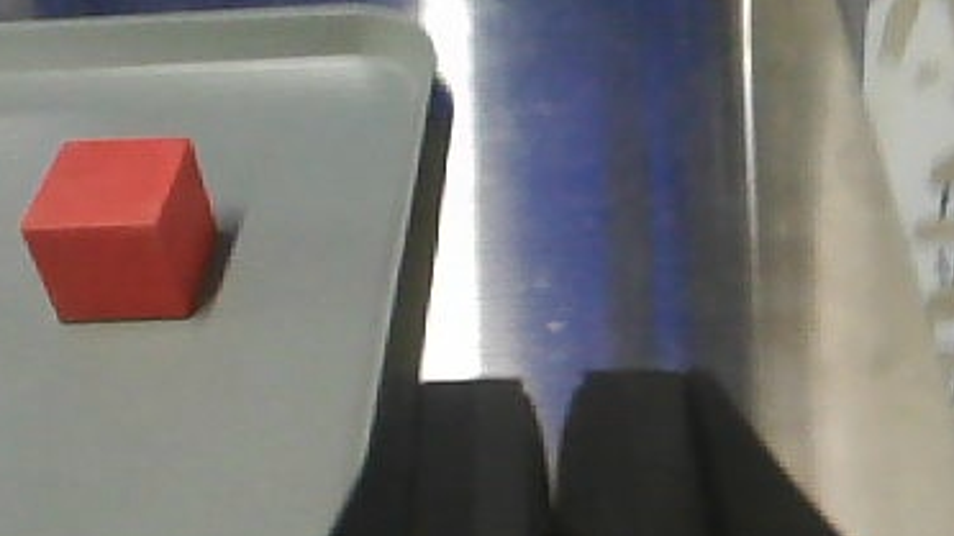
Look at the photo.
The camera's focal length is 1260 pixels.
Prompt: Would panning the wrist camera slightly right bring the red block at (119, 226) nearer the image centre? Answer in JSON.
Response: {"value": "no"}

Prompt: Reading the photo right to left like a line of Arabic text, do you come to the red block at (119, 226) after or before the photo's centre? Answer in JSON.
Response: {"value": "after"}

